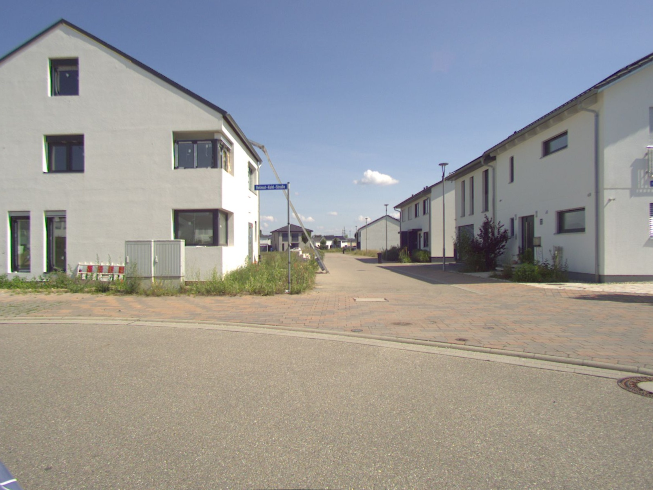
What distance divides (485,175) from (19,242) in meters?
23.0

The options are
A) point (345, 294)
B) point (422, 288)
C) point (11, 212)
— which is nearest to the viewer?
point (345, 294)

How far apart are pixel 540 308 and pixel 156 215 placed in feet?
40.4

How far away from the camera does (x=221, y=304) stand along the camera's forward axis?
30.3ft

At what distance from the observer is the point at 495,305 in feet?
30.1

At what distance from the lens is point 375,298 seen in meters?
10.2

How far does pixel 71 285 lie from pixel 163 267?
3.47 meters

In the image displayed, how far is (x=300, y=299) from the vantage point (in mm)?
10003

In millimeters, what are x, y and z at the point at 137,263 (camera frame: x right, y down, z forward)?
(-5045, 477, 10549)

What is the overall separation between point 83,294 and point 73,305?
1.89m

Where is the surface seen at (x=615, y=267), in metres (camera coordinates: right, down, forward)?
(9.20, 0.69, 13.72)

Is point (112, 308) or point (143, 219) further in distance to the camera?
point (143, 219)

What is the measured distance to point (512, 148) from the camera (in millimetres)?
20169

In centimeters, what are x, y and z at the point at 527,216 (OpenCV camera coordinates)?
(905, -125, 1911)

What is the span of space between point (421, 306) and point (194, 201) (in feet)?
30.4

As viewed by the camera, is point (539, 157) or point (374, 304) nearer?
point (374, 304)

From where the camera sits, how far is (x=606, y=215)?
13.8 meters

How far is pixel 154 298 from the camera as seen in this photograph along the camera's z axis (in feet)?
33.0

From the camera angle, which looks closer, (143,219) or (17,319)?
(17,319)

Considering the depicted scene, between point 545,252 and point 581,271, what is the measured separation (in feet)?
7.85

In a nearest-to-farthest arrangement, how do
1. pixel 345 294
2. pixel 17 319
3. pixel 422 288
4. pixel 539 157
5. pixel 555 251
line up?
pixel 17 319 → pixel 345 294 → pixel 422 288 → pixel 555 251 → pixel 539 157

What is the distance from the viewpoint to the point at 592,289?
40.1ft

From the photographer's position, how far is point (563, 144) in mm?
19269
